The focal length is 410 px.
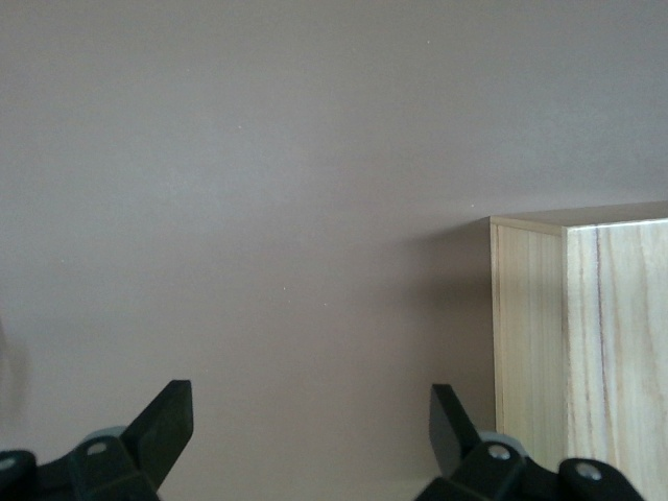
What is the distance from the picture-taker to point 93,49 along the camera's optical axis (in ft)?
1.870

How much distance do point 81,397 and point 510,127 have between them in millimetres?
775

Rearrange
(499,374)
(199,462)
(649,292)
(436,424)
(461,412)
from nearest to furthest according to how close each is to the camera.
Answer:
(461,412) < (436,424) < (649,292) < (499,374) < (199,462)

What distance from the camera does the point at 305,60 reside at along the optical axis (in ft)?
1.847

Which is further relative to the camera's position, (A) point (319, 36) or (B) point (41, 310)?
(B) point (41, 310)

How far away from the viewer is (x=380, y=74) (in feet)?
1.846

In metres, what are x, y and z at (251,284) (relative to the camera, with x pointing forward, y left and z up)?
(0.610, 0.130, -0.044)

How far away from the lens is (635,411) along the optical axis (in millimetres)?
399

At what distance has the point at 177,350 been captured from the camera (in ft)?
2.060

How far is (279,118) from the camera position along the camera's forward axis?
575mm

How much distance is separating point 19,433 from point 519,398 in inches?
30.58

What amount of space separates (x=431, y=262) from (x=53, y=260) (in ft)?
1.883

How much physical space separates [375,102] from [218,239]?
0.301 metres

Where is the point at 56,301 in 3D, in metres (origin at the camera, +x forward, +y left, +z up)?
(0.623, 0.436, -0.072)

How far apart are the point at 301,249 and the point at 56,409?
47.8 cm

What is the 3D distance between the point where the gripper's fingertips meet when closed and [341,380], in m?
0.481

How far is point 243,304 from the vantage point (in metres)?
0.615

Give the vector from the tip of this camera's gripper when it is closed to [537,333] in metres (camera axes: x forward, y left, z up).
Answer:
(0.298, -0.240, -0.028)

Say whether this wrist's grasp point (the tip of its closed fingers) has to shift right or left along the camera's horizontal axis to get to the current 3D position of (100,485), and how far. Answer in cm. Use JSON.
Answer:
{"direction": "left", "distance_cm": 3.9}

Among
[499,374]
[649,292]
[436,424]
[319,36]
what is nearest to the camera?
[436,424]

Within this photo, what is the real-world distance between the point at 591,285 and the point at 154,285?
1.871 ft

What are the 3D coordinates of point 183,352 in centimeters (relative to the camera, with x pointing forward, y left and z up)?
(62.8, 24.0, -15.2)

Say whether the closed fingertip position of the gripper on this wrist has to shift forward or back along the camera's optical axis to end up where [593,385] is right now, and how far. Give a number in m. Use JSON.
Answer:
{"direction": "forward", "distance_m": 0.232}

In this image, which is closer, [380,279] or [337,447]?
[380,279]

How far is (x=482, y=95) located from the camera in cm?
56.2

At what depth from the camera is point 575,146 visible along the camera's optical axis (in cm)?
56.8
